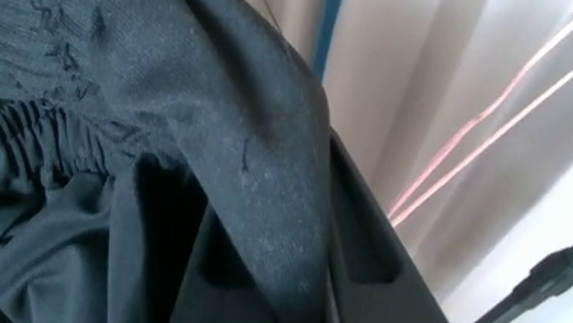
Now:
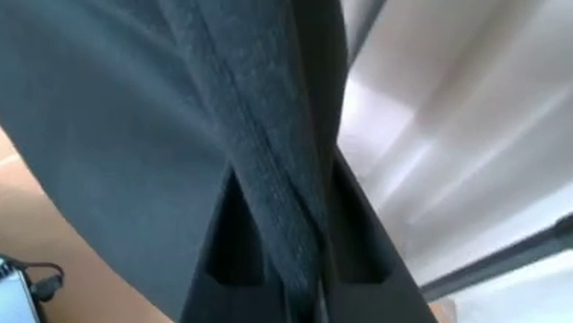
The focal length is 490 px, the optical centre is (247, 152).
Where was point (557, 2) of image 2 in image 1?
[439, 112]
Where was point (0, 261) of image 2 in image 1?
out of view
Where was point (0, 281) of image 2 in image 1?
out of view
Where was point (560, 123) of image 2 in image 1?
[475, 191]
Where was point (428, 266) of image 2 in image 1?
out of view
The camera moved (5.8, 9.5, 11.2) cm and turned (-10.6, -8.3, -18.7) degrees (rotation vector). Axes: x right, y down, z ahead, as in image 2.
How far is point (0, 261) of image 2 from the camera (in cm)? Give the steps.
Same point in image 1: out of view, so can't triangulate
Depth by eye ~ 78.2 cm
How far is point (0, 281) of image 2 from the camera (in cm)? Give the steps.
Same point in image 1: out of view, so can't triangulate
Depth by eye ~ 77.8 cm
